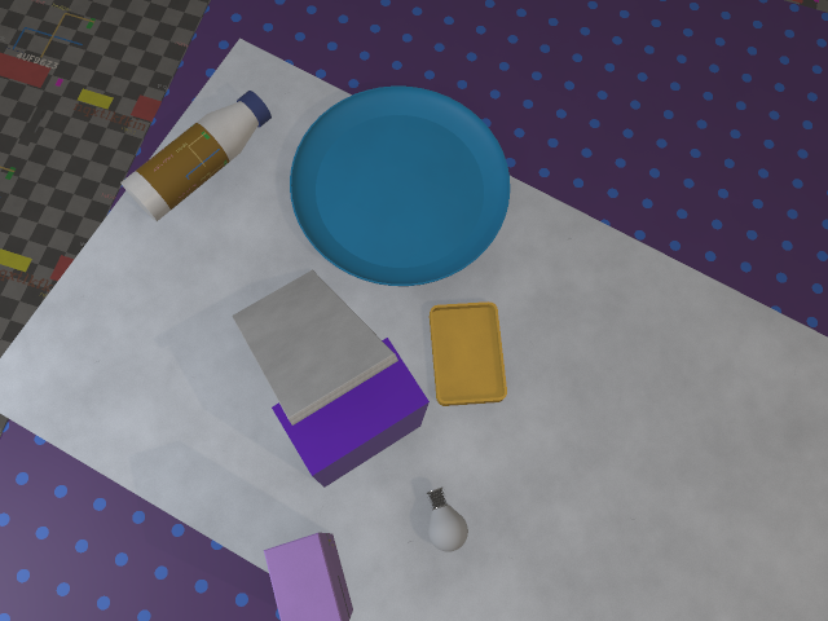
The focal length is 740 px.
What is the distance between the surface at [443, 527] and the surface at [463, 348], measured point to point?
About 5.8 inches
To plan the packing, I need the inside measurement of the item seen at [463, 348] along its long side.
About 3.1 inches
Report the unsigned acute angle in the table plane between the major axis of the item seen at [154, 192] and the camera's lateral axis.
About 45 deg
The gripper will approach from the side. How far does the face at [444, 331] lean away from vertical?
About 90 deg
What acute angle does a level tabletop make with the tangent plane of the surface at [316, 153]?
About 23 deg
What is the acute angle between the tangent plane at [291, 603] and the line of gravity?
About 90 deg
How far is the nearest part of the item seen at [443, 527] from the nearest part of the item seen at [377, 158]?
About 6.5 inches
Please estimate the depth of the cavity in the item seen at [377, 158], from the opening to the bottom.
About 0.5 inches
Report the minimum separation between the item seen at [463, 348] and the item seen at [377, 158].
About 0.8 inches
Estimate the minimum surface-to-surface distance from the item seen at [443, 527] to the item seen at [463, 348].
About 2.6 inches
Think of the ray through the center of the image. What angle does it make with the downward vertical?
About 17 deg
